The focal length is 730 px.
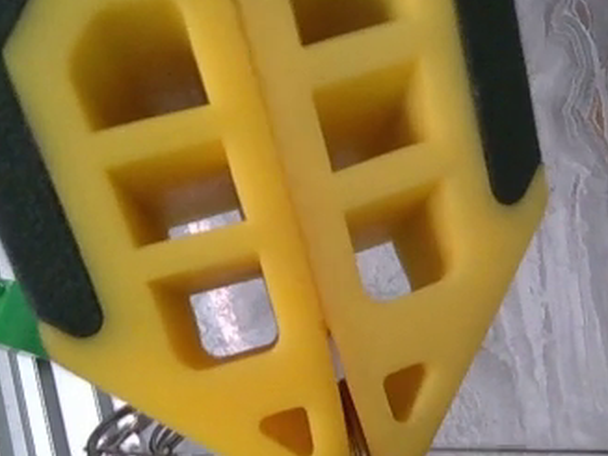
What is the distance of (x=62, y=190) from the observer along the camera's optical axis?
65 millimetres

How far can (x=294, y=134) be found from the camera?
2.61 inches

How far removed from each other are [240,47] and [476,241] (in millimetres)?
29

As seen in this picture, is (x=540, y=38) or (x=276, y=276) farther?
(x=540, y=38)

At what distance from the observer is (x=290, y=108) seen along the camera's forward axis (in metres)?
0.066

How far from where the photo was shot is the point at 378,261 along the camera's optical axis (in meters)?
0.344

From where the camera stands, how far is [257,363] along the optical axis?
70 mm

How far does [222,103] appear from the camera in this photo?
0.065 meters

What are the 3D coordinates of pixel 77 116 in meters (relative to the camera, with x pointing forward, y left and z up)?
(0.064, 0.019, 0.009)

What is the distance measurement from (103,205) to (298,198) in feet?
0.056

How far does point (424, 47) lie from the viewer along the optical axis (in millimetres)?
67

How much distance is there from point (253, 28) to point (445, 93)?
0.061 feet

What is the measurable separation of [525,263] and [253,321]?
133 mm

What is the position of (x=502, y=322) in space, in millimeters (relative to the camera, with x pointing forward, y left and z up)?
(322, -90, -43)

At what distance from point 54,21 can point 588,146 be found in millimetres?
307

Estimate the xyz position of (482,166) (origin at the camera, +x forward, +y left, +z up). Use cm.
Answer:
(7.0, -1.7, 0.6)

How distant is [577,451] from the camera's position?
0.295 metres

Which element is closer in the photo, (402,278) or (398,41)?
(398,41)

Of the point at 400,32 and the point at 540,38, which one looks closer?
the point at 400,32

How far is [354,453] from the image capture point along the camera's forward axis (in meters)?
0.076

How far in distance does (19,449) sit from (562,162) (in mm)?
307
